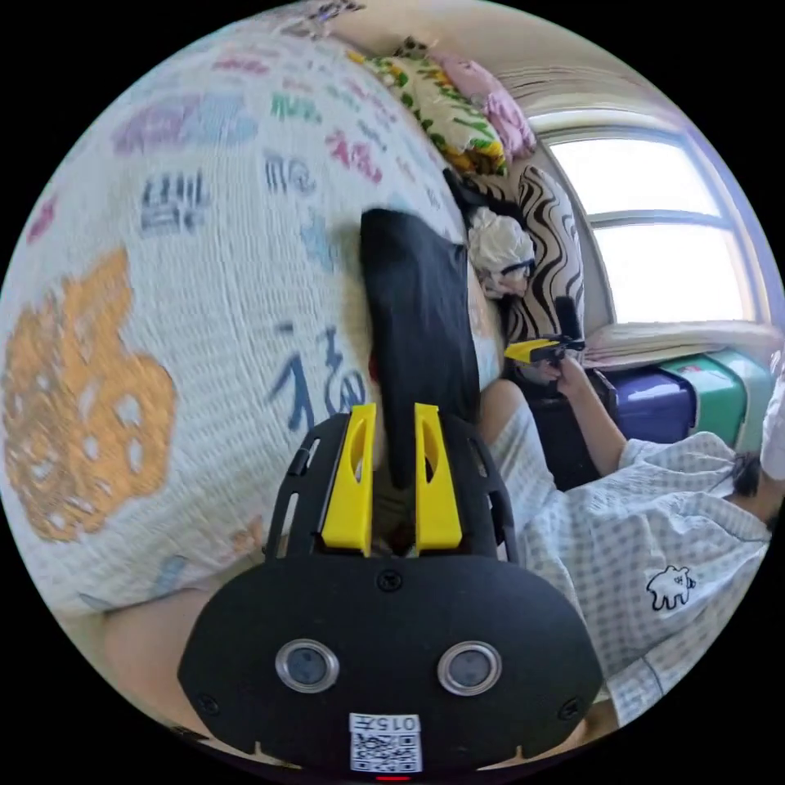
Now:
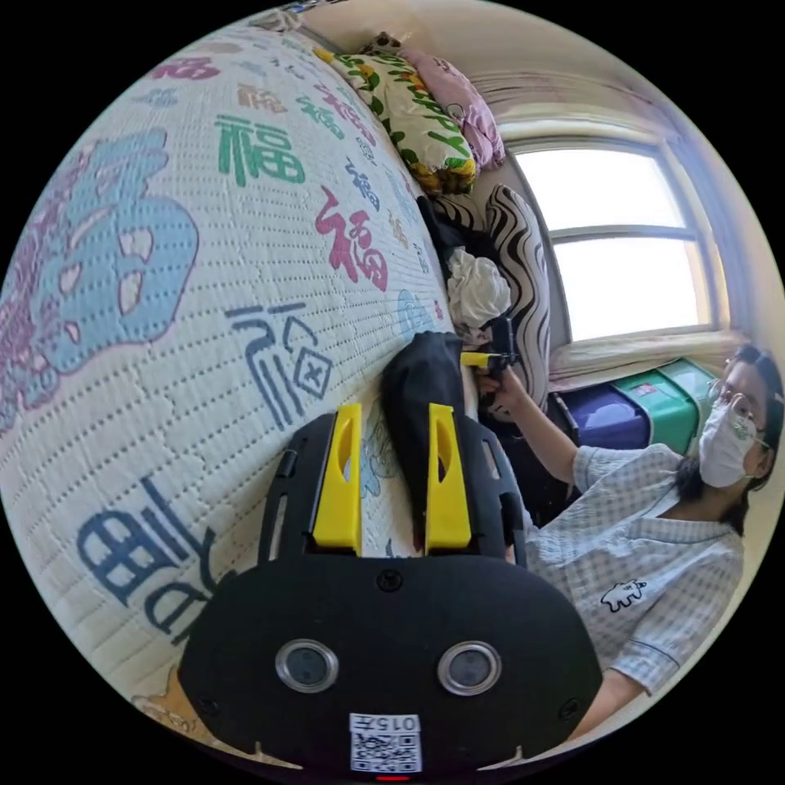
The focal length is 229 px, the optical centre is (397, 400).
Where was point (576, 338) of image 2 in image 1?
[619, 321]
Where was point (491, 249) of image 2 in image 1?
[517, 214]
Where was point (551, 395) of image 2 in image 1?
[593, 371]
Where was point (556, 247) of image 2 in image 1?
[596, 231]
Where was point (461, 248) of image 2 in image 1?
[484, 207]
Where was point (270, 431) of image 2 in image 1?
[262, 188]
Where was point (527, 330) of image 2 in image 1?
[552, 285]
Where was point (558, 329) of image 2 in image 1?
[600, 310]
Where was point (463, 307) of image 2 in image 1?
[482, 251]
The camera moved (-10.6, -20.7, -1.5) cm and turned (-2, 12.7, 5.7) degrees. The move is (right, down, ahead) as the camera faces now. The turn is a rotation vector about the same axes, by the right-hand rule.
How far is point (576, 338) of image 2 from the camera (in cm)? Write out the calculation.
In image 1: (619, 321)
Lens distortion: too large to triangulate
Depth ≈ 112.7 cm
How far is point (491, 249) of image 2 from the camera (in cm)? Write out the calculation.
In image 1: (517, 214)
Lens distortion: too large to triangulate
Depth ≈ 68.9 cm
